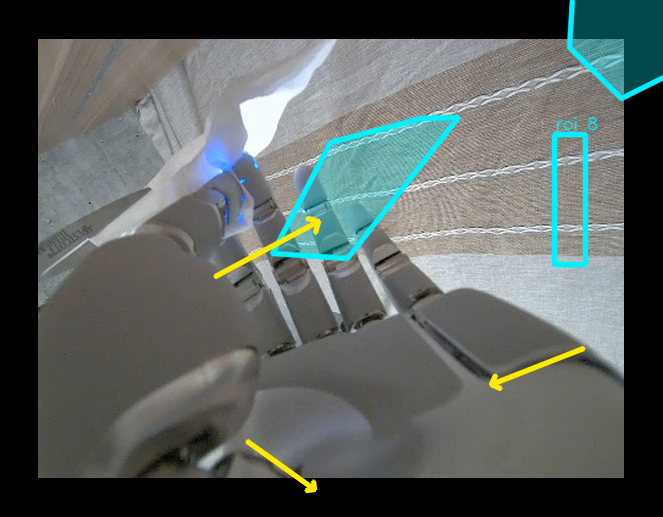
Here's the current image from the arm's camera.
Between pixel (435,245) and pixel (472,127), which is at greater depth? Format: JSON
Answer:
{"estimate": "pixel (435,245)"}
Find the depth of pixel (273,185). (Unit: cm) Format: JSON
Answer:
{"estimate_cm": 74.3}
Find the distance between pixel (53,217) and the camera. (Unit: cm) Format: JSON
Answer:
{"estimate_cm": 64.3}
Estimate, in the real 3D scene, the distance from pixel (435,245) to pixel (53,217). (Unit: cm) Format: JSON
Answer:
{"estimate_cm": 99.1}
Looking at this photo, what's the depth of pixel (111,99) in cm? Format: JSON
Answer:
{"estimate_cm": 54.8}
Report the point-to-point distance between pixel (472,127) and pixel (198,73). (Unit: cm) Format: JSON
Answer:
{"estimate_cm": 60.0}
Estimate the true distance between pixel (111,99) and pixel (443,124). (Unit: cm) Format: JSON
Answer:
{"estimate_cm": 68.7}
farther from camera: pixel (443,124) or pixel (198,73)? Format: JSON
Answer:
{"estimate": "pixel (198,73)"}
